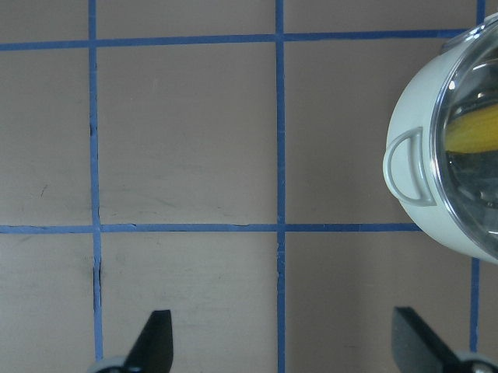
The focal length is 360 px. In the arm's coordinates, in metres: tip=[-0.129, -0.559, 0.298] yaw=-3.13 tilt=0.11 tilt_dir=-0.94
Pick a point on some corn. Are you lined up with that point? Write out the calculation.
Corn: at (472, 132)
Going straight down, the gripper lands at: (275, 228)
Error right in the picture ~ 0.195 m
Error up in the picture ~ 0.106 m
Picture right, in the arm's axes = (cos(yaw), sin(yaw)) = (cos(-3.13), sin(-3.13)) = (-1.000, -0.012)
Picture up, in the arm's axes = (-sin(yaw), cos(yaw)) = (0.012, -1.000)
Move = error right * picture right + error up * picture up = 0.195 * (-1.000, -0.012) + 0.106 * (0.012, -1.000) = (-0.194, -0.108) m
Goal = tip + move = (-0.129, -0.559) + (-0.194, -0.108) = (-0.323, -0.667) m
Distance to move = sqrt((-0.194)**2 + (-0.108)**2) = 0.222 m
Lined up (within 0.02 m)? 0.222 >= 0.02, so no
